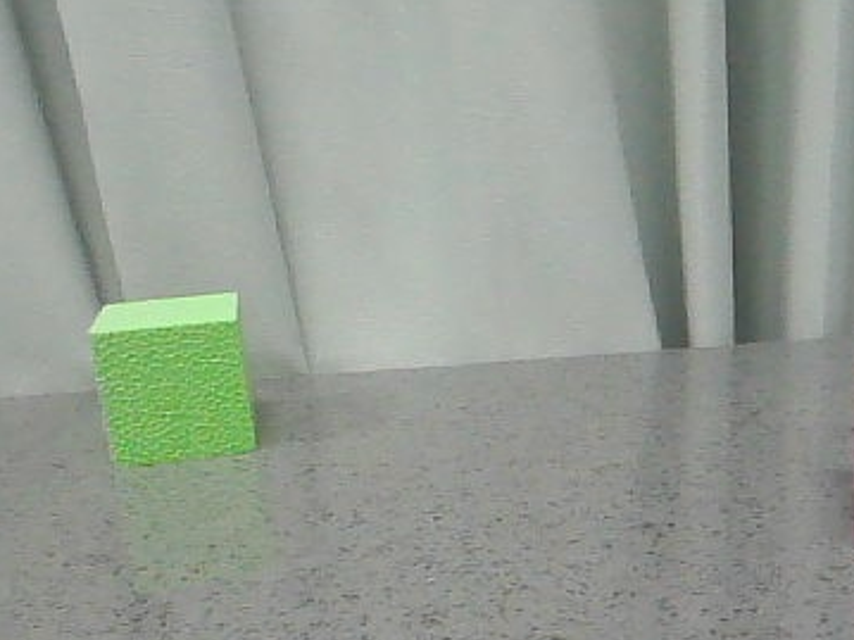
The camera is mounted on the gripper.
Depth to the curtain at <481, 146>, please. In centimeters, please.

61.0 cm

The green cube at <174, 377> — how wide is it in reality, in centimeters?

6.2 cm

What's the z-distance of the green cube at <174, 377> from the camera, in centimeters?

49.9 cm

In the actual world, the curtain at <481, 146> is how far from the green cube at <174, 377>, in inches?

8.4 in

